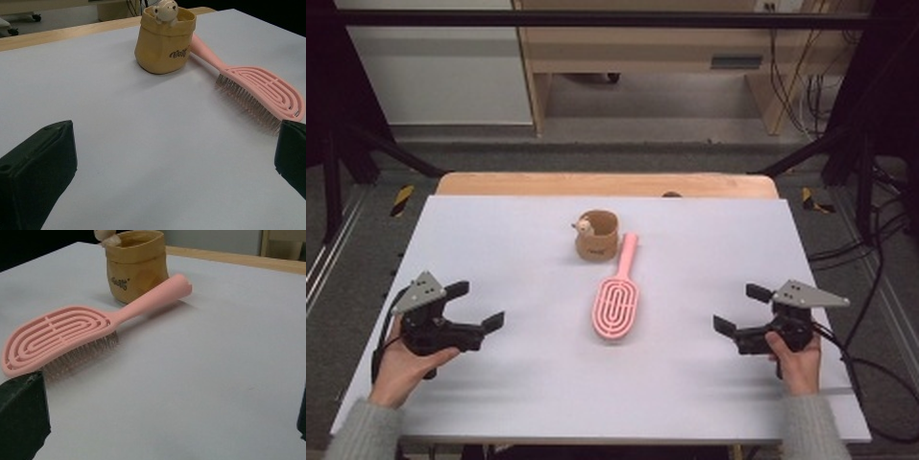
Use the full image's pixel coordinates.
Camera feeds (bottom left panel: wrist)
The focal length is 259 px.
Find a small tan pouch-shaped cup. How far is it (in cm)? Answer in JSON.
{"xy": [135, 266], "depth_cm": 30.0}
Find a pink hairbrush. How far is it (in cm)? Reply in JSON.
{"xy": [76, 330], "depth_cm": 25.2}
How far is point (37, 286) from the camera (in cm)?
46.2
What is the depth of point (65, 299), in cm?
39.8
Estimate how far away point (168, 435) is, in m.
0.18
